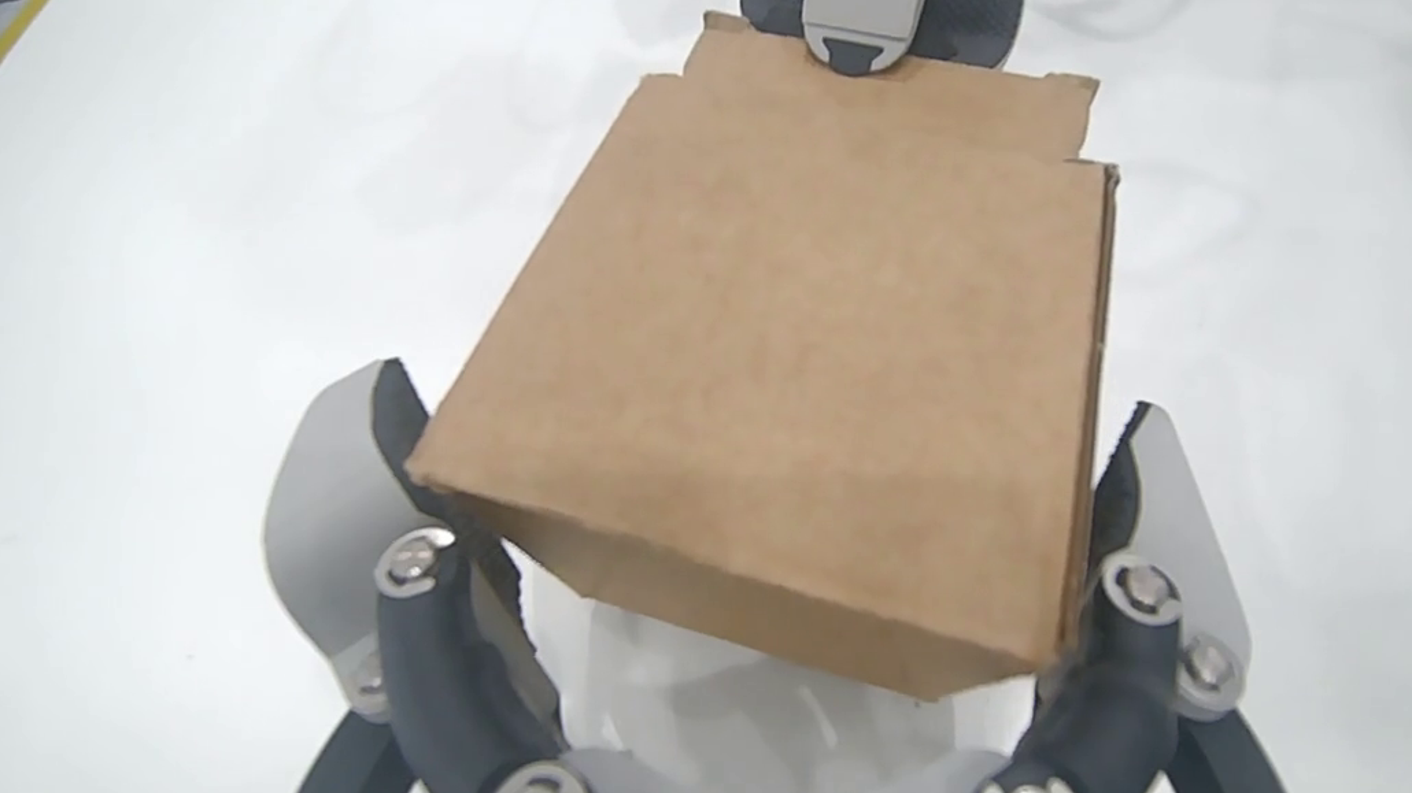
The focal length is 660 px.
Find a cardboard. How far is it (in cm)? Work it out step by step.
Position in the image: (782, 389)
Edge pixels: (503, 303), (1095, 404)
Apparent span = sqrt((1095 - 503)^2 + (404 - 303)^2) = 601 px
Physical span: about 8.1 cm
Depth = focal length * physical span / apparent span = 660 * 8.1 / 601 = 8.9 cm
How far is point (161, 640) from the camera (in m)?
0.15
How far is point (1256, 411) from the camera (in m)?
0.17
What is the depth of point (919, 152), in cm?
11.3
